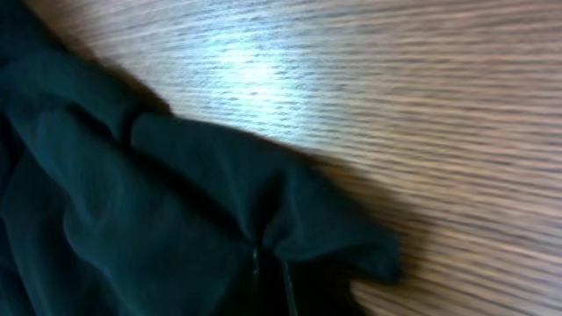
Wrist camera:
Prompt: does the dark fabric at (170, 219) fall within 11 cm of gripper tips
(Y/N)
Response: Y.

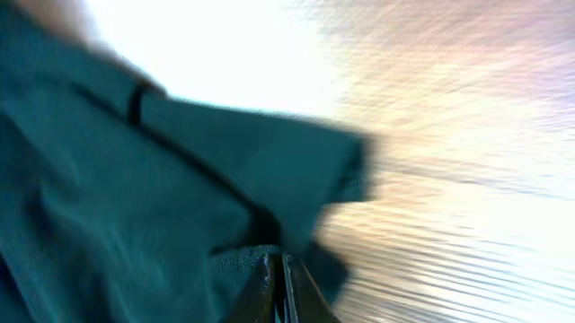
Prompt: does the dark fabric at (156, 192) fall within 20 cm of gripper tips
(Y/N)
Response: Y.

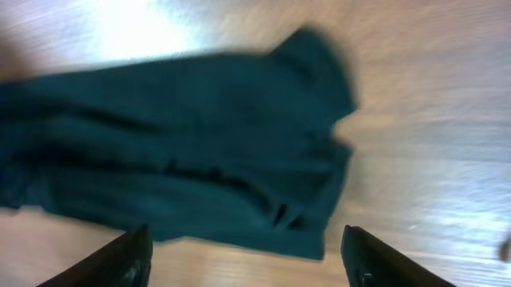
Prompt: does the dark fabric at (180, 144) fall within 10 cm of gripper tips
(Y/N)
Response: N.

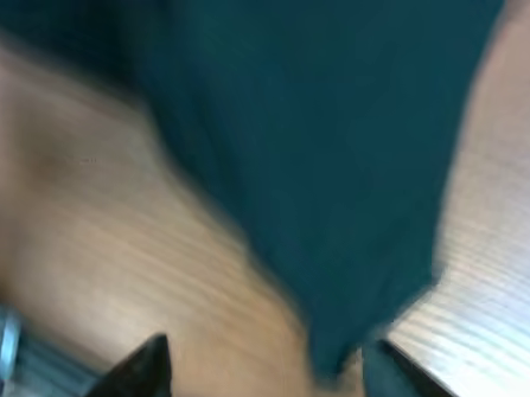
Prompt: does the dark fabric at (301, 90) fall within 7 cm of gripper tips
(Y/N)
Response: N.

